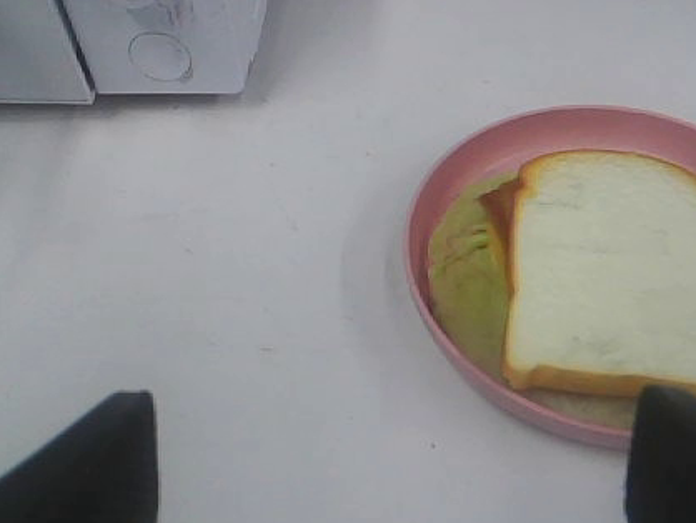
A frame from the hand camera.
which farther the spot at (540, 84) vs the sandwich at (620, 275): the spot at (540, 84)
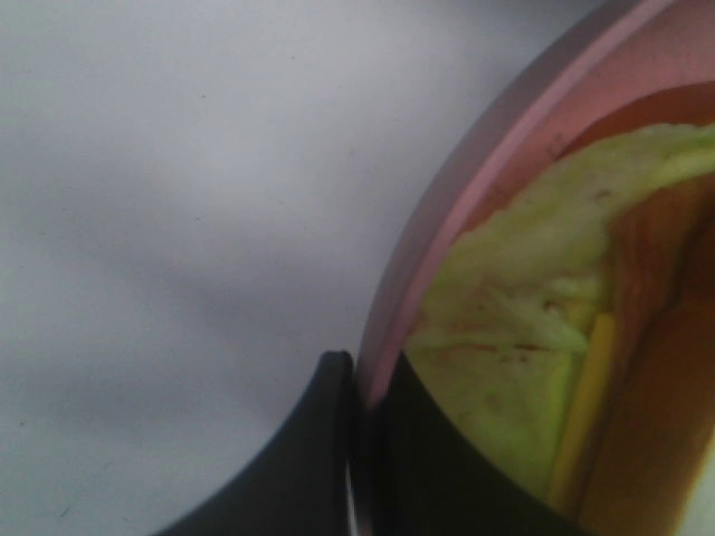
which farther the sandwich at (502, 345) vs the spot at (139, 254): the spot at (139, 254)
